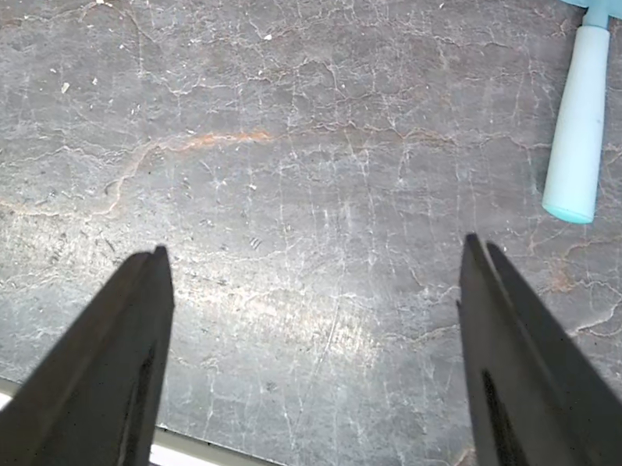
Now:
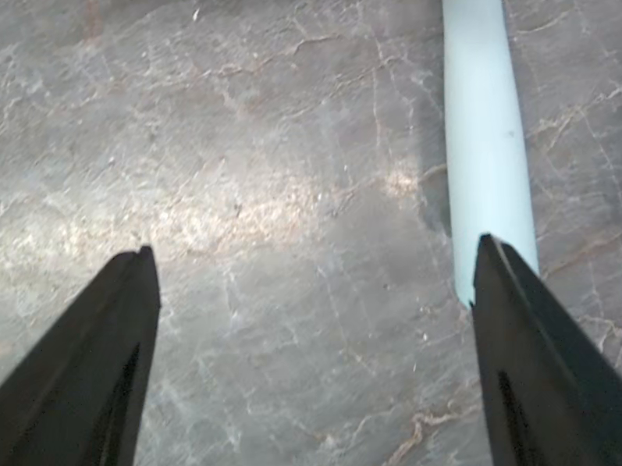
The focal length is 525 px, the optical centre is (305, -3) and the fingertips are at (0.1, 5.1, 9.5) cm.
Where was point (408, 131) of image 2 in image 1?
[532, 116]
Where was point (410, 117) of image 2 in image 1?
[536, 108]
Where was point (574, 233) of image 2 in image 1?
[613, 223]
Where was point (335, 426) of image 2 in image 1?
[433, 283]
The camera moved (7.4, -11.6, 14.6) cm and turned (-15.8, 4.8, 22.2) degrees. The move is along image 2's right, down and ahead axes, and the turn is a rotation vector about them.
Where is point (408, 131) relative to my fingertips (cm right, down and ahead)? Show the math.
Same point in image 1: (532, 116)
Lens distortion: small
Corrected for the turn = (532, 116) rotated by (15.8, -4.8, -22.2) degrees = (481, -111)
Shift in y = -111 - 131 = -242 px
Pixels from centre = -111 - (-3) = -108 px
Depth = (focal length * move down - pixels from centre * move ahead) / shift = (525 * (-11.6) - (-108) * 14.6) / (-242) = (-6090 - (-1576.8)) / (-242) = -4513.2 / (-242) = 18.6 cm
Right of the camera: about 3.6 cm
Down from the camera: about 4.4 cm
Offset = (right, down, depth) - fingertips = (3.6, 4.4, 18.6) - (0.1, 5.1, 9.5) = (3.5, -0.7, 9.1) cm
Between the fingers? no
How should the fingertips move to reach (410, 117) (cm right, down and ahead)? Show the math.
Same point in image 1: (536, 108)
Lens distortion: small
Corrected for the turn = (536, 108) rotated by (15.8, -4.8, -22.2) degrees = (483, -120)
Shift in y = -120 - 117 = -237 px
Pixels from centre = -120 - (-3) = -117 px
Depth = (focal length * move down - pixels from centre * move ahead) / shift = (525 * (-11.6) - (-117) * 14.6) / (-237) = (-6090 - (-1708.2)) / (-237) = -4381.8 / (-237) = 18.5 cm
Right of the camera: about 3.7 cm
Down from the camera: about 3.9 cm
Offset = (right, down, depth) - fingertips = (3.7, 3.9, 18.5) - (0.1, 5.1, 9.5) = (3.6, -1.2, 9.0) cm
Between the fingers? no
